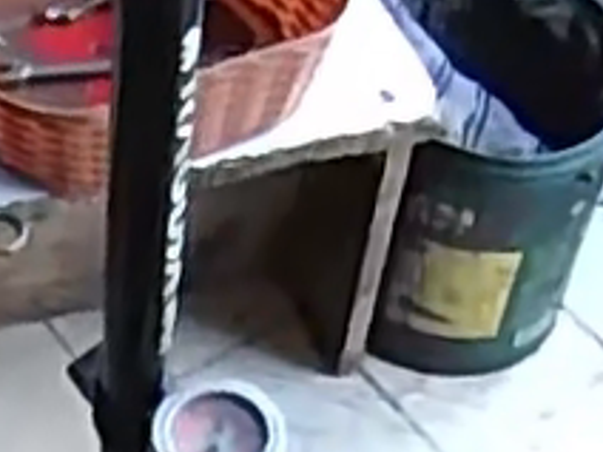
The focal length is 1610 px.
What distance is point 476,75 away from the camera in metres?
1.021

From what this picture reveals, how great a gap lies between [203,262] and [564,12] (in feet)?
0.924

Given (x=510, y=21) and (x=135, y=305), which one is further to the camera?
(x=510, y=21)

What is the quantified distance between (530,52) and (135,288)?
0.401 metres

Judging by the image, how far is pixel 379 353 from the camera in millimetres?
1087

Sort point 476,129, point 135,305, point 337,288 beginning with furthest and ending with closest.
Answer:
1. point 337,288
2. point 476,129
3. point 135,305

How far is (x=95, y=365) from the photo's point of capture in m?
0.755

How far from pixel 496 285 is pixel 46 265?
27.9 centimetres

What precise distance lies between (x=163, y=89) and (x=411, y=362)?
46.3cm

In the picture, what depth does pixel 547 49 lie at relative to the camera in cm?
102.0

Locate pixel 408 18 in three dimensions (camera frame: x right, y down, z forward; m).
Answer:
(0.064, -0.126, 0.985)

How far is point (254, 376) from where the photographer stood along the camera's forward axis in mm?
1071

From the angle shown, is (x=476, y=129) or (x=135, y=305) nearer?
(x=135, y=305)

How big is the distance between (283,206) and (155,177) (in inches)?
14.98

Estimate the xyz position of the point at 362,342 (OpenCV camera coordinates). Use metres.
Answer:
(0.039, 0.075, 1.044)

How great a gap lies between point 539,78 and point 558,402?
0.707 ft

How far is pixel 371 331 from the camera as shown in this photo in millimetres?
1070

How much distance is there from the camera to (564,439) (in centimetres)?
105.5

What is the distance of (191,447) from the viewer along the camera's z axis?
0.719 metres

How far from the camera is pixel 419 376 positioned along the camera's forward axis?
42.21 inches

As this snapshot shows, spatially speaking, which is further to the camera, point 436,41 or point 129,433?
point 436,41

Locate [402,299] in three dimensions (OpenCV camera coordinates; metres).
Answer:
(0.064, 0.047, 1.034)

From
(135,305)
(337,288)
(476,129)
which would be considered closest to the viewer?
(135,305)
